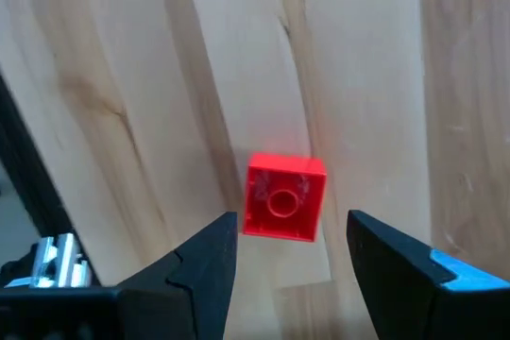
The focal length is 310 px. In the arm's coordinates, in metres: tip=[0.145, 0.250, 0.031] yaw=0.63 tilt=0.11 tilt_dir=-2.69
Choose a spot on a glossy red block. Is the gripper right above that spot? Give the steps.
Glossy red block: pixel (286, 178)
Where the gripper would land: (297, 200)
Gap right in the picture ≈ -0.004 m
Gap up in the picture ≈ 0.009 m
Picture right, in the arm's axes = (cos(yaw), sin(yaw)) = (cos(0.63), sin(0.63)) = (0.808, 0.589)
Picture up, in the arm's axes = (-sin(yaw), cos(yaw)) = (-0.589, 0.808)
Move = gap right · picture right + gap up · picture up = -0.004 · (0.808, 0.589) + 0.009 · (-0.589, 0.808) = (-0.009, 0.005) m
New position = tip + move = (0.145, 0.250) + (-0.009, 0.005) = (0.136, 0.255) m
Length of the move = √((-0.009)² + 0.005²) = 0.010 m
Lined up (within 0.02 m)? 0.010 < 0.02, so yes
